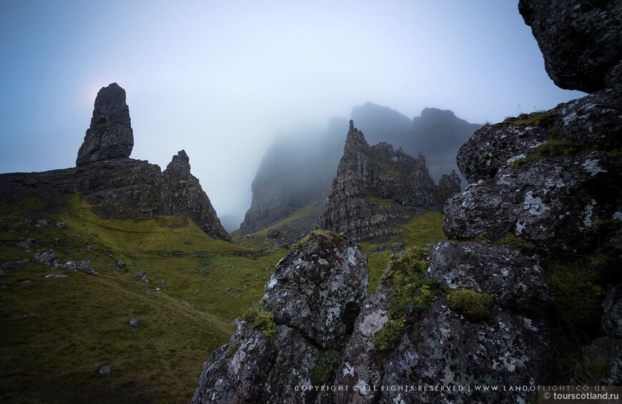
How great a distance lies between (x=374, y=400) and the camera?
7.74 meters

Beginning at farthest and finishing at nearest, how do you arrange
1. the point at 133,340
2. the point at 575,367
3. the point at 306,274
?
the point at 133,340
the point at 306,274
the point at 575,367

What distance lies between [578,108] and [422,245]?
27.0 ft

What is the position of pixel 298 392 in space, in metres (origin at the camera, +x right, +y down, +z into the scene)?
(-0.49, 7.51, 9.30)

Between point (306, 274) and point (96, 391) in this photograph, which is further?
point (96, 391)

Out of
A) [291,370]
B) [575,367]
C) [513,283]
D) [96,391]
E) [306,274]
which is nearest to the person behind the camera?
[575,367]

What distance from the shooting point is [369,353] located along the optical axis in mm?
8664

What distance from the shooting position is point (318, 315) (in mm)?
11102

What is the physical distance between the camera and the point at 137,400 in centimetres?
1959

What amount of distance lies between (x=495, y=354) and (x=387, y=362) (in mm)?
3208

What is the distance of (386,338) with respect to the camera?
27.9 feet

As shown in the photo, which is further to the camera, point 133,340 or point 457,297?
point 133,340

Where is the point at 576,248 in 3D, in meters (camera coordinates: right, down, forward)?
(8.66, 1.53, 7.73)

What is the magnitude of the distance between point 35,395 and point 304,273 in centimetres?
2404

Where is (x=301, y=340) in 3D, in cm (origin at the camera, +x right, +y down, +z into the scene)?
(-42, 607, 1040)

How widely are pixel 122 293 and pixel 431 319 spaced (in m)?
44.5

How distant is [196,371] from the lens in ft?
80.9

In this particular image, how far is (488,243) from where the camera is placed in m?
9.41

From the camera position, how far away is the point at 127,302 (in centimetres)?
3428

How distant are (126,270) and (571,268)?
73.4 metres

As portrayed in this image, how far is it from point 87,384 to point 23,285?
23.0 metres

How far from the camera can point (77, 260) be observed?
49.2 meters

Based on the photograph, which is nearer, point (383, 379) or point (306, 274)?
point (383, 379)
